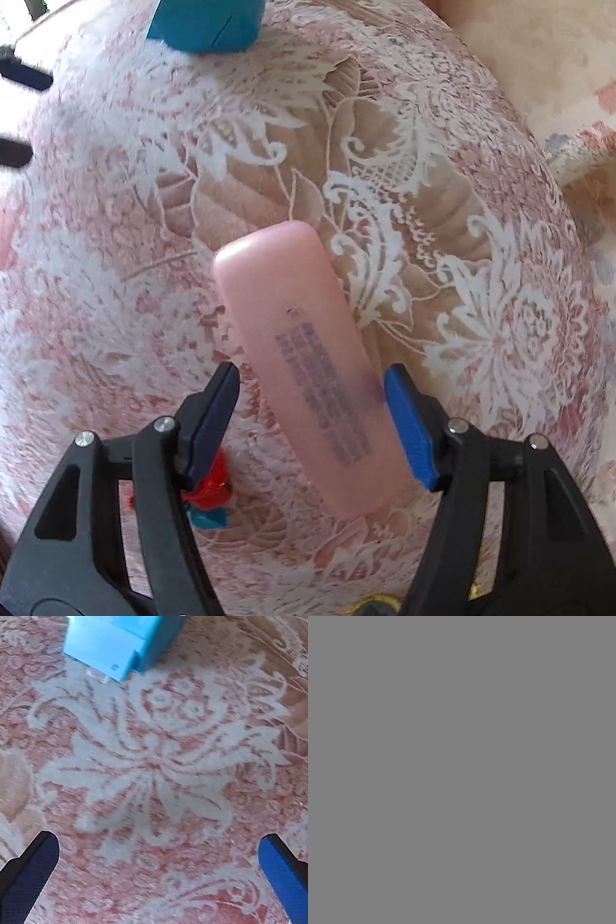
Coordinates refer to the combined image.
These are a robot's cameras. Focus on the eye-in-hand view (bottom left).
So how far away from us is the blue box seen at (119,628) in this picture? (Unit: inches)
Approximately 4.0 inches
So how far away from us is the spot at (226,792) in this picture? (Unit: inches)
Approximately 5.7 inches
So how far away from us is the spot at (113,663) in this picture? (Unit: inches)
Approximately 4.6 inches
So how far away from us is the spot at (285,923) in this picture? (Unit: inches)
Approximately 5.3 inches
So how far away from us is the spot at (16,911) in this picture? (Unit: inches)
Approximately 2.5 inches
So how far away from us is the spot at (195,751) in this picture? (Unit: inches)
Approximately 5.8 inches
